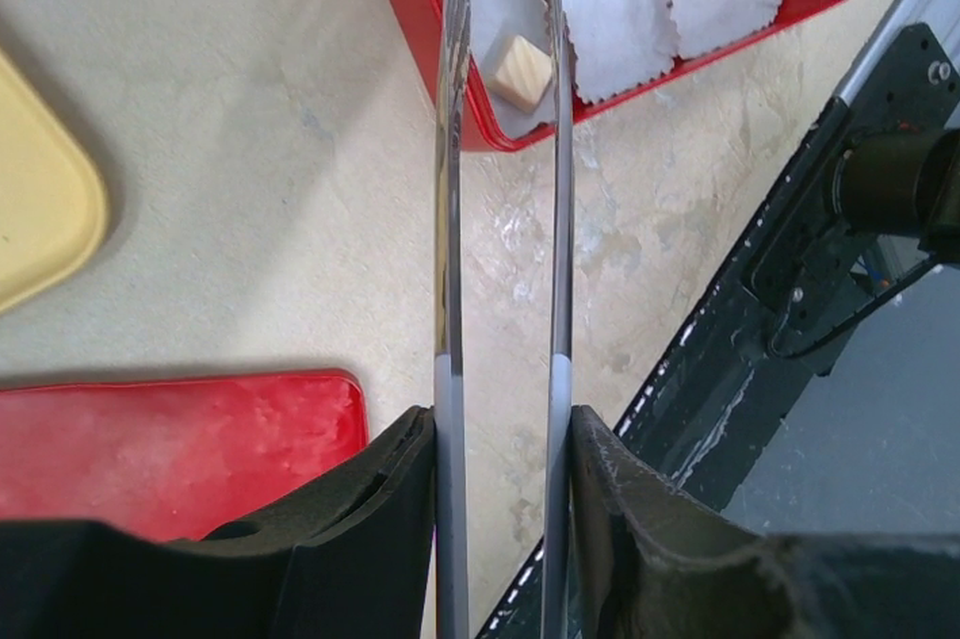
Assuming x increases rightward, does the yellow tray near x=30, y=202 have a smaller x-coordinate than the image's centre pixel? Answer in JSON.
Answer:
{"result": "yes"}
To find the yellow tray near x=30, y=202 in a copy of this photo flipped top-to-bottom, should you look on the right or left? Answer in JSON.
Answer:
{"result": "left"}
